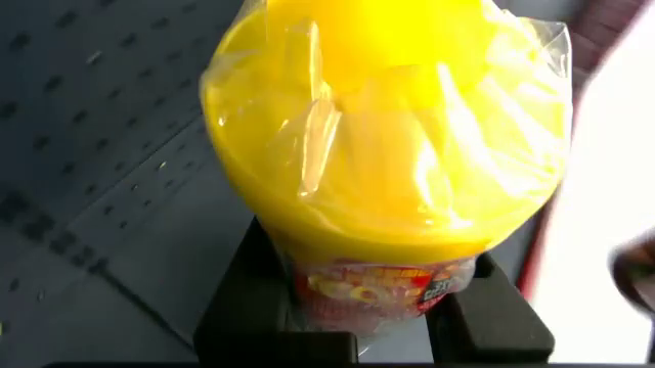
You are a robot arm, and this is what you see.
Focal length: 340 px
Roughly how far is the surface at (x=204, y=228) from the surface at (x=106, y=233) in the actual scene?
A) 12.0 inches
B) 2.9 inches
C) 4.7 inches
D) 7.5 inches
B) 2.9 inches
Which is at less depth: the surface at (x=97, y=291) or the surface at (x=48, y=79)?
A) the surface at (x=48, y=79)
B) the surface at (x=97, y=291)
A) the surface at (x=48, y=79)
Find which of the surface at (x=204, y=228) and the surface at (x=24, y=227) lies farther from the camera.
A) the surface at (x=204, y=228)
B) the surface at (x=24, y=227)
A) the surface at (x=204, y=228)
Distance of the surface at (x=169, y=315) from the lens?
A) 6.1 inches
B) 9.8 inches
B) 9.8 inches
